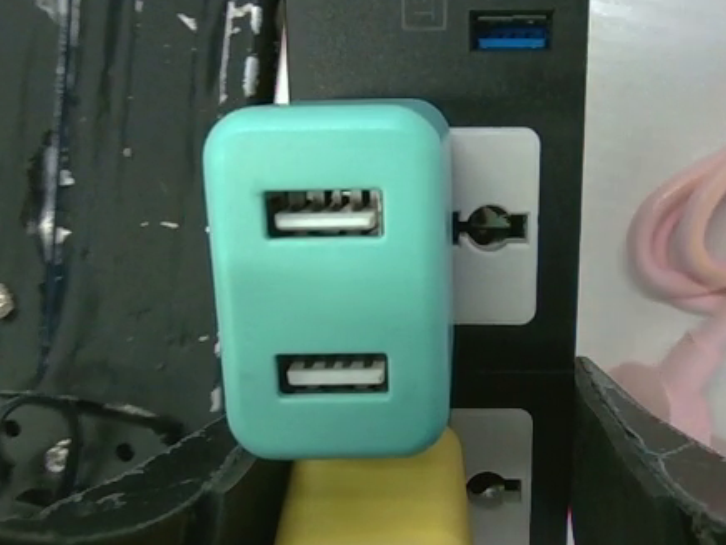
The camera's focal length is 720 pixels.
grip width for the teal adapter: 2.7cm.
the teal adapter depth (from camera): 8.0cm.
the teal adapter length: 4.3cm.
